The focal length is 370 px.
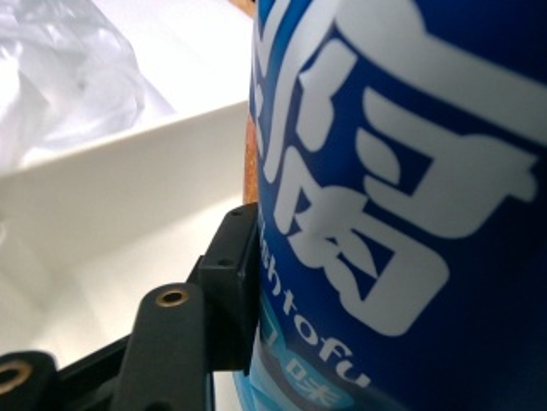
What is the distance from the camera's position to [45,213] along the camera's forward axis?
0.638 feet

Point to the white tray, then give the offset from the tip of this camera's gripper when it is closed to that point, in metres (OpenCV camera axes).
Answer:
(98, 196), offset (-0.111, -0.012, 0.096)

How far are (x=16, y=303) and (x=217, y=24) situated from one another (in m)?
0.38

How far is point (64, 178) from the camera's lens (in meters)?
0.19

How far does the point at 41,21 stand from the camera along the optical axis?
10.66 inches

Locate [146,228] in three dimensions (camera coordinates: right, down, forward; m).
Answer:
(-0.081, 0.015, 0.244)

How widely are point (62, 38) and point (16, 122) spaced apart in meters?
0.13

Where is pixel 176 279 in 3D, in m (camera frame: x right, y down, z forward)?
(-0.058, 0.045, 0.232)

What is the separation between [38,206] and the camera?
19.0cm

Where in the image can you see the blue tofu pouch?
[457,190]

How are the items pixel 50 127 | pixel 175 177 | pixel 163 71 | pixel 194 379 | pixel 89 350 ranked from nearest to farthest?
pixel 194 379
pixel 50 127
pixel 89 350
pixel 175 177
pixel 163 71

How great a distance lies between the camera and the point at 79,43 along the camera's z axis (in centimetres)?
25.9

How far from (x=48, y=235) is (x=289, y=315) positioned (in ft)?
0.59

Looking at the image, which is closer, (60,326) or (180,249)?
(60,326)

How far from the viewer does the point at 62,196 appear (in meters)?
0.19

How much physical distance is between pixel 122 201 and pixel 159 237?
0.04m

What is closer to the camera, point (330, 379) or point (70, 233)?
point (330, 379)

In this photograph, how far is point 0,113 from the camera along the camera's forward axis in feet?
0.53

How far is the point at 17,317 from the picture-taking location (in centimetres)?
19.5
